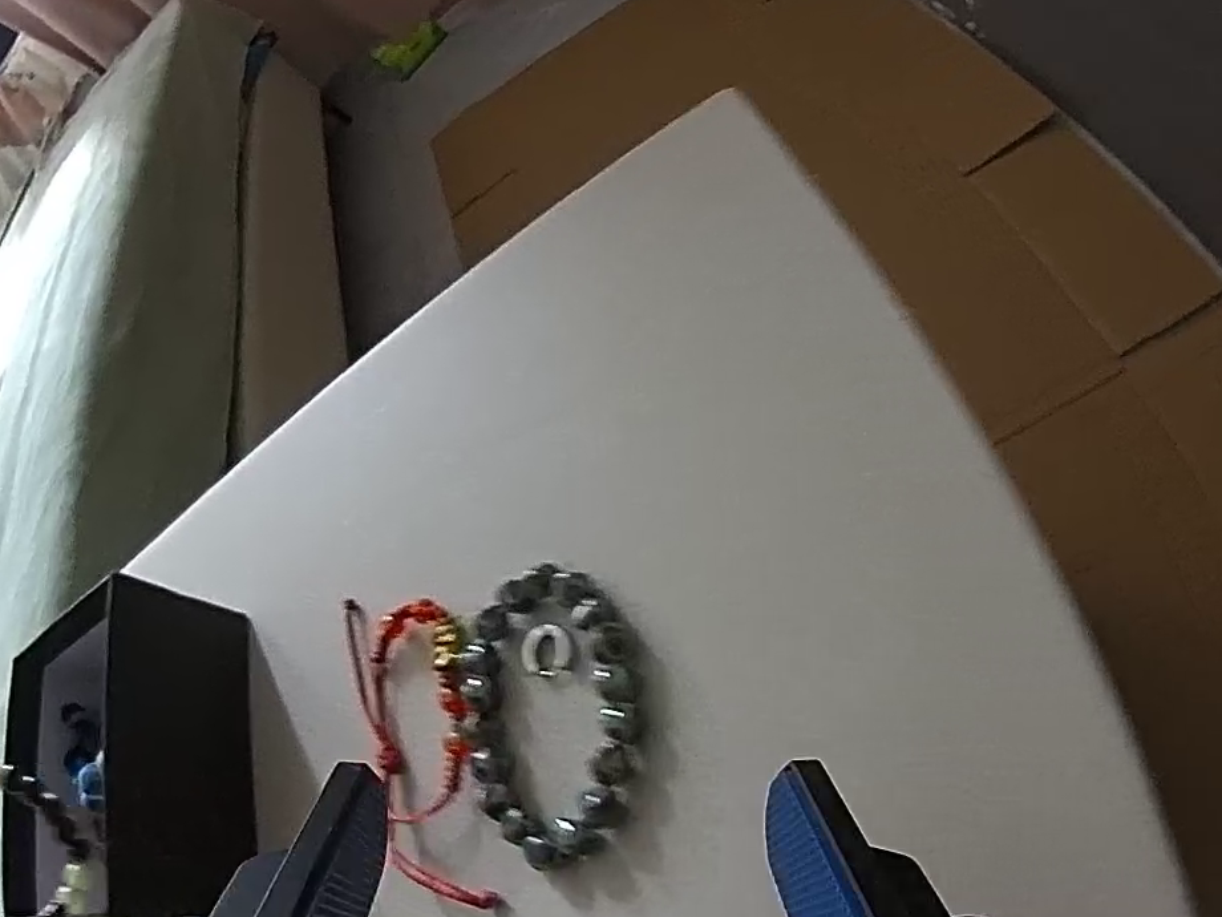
What is the real-world size of the jewelry at (551, 843) at its longest?
74 millimeters
Tell me the distance from the camera to the black box.
249 millimeters
